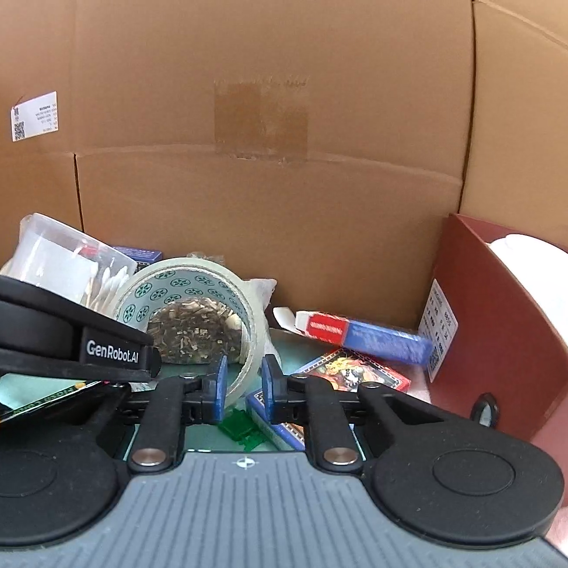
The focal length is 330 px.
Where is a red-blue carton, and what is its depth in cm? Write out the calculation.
Location: (363, 334)
Edges: (348, 349), (355, 319)
Size in pixels = sqrt((355 - 348)**2 + (349 - 319)**2) = 31 px
True size ~ 2.0 cm
Distance = focal length * true size / size in pixels = 330 * 2.0 / 31 = 21.3 cm
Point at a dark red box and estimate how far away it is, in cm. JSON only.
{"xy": [499, 332], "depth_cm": 11.7}
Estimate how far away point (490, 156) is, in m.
0.185
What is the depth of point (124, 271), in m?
0.232
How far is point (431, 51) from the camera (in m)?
0.164
